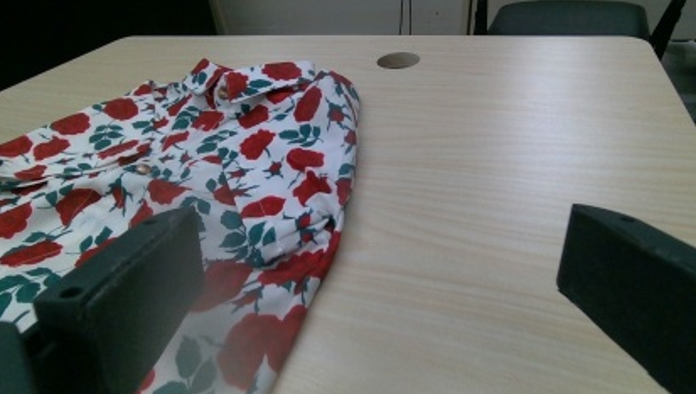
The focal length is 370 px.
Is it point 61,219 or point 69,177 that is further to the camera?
point 69,177

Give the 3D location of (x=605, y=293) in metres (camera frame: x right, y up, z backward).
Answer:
(0.056, -0.021, -0.079)

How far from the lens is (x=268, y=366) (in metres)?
0.16

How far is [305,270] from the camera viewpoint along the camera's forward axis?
19.5cm

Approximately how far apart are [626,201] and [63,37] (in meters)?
1.33

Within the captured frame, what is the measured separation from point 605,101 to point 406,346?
0.904 feet

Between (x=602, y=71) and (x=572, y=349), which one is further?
(x=602, y=71)

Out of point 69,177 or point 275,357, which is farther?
point 69,177

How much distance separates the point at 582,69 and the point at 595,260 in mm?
350

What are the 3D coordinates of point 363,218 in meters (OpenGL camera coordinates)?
(0.010, -0.013, -0.235)

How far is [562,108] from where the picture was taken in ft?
1.00

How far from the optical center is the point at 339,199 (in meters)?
0.23

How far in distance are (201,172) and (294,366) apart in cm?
18.0

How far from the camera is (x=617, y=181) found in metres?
0.23

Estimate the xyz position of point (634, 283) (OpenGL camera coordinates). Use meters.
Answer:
(0.057, -0.017, -0.072)

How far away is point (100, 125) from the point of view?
365 mm

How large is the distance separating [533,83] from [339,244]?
25.9 cm

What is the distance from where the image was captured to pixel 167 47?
57.9 cm

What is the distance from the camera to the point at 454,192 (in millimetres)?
243

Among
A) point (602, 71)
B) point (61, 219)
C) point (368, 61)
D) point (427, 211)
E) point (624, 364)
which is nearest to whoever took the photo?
point (624, 364)

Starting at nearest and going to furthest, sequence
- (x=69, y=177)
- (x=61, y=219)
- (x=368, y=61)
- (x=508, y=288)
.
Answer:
(x=508, y=288) < (x=61, y=219) < (x=69, y=177) < (x=368, y=61)

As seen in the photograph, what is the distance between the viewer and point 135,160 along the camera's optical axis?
0.32 meters

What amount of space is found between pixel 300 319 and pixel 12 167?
0.32m
